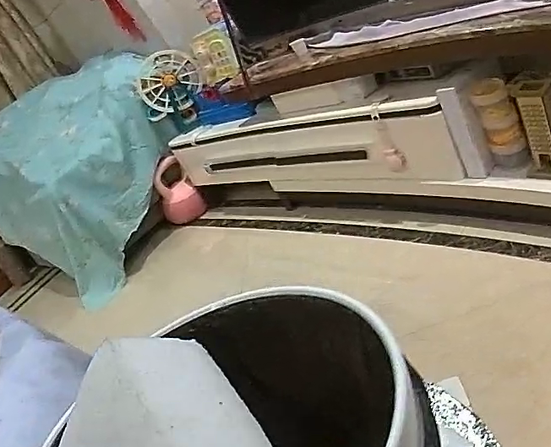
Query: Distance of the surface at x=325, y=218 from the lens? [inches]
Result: Maybe 59.1 in.
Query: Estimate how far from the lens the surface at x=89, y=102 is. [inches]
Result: It's 75.3 in away.
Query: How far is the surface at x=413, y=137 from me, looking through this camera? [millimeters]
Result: I'd say 1135 mm.
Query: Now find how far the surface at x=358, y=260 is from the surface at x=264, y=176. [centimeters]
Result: About 49.3 cm, straight-line.
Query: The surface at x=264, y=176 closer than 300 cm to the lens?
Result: yes
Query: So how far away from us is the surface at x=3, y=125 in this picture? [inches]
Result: 83.9 in or so.
